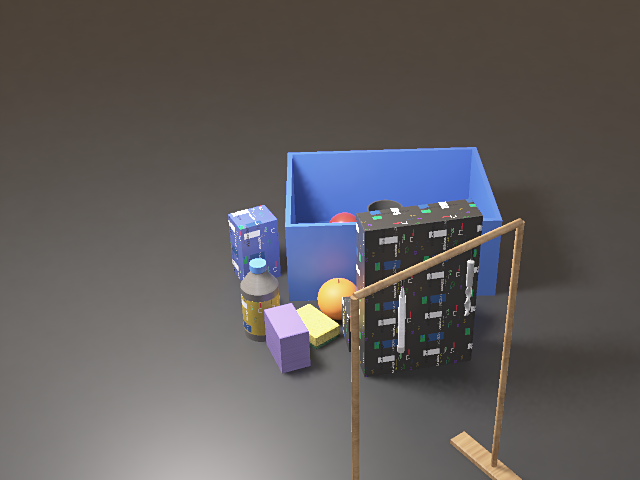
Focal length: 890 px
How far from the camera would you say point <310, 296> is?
1.73 meters
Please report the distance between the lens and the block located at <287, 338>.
1.52 meters
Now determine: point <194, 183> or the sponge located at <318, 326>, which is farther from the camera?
Point <194, 183>
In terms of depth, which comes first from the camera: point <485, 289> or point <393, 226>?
Point <393, 226>
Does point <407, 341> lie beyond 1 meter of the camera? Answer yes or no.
Yes
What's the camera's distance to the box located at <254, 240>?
1.74 meters
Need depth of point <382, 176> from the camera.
1.92 meters
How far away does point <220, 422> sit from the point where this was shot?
1.46 meters
